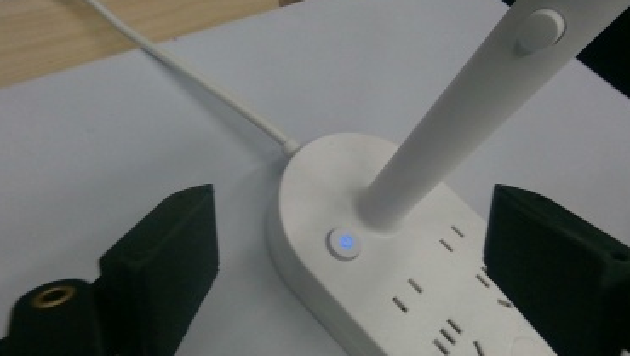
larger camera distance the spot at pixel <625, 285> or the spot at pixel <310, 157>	The spot at pixel <310, 157>
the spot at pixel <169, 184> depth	19.0 centimetres
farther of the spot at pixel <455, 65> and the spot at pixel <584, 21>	The spot at pixel <455, 65>
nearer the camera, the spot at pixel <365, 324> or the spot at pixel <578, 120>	The spot at pixel <365, 324>
